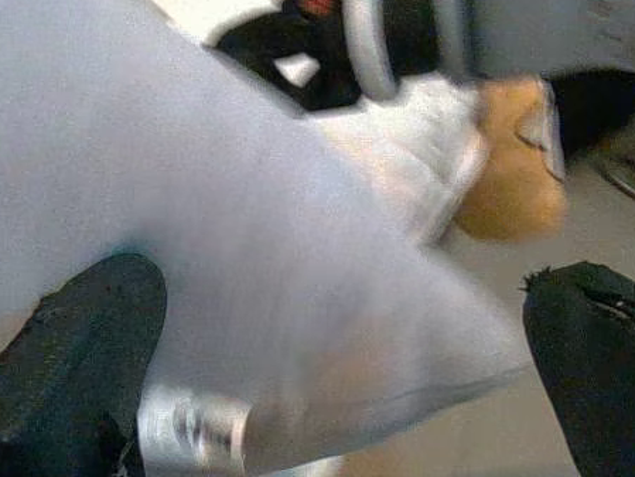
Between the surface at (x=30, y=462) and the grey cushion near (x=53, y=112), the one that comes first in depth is the surface at (x=30, y=462).
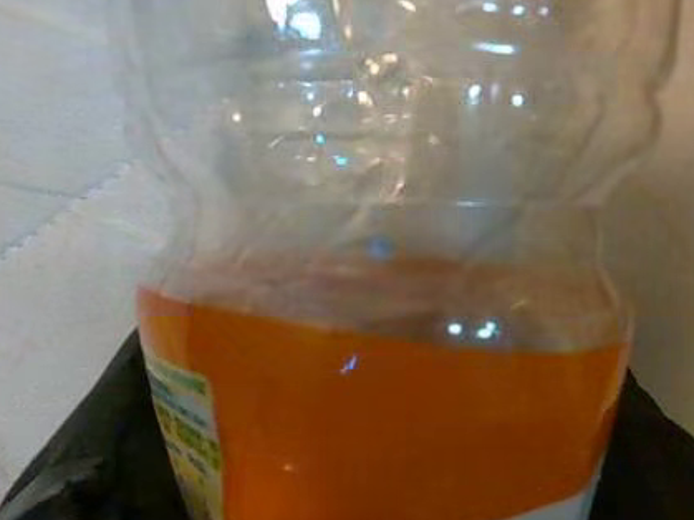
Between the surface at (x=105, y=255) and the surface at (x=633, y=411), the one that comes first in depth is the surface at (x=633, y=411).
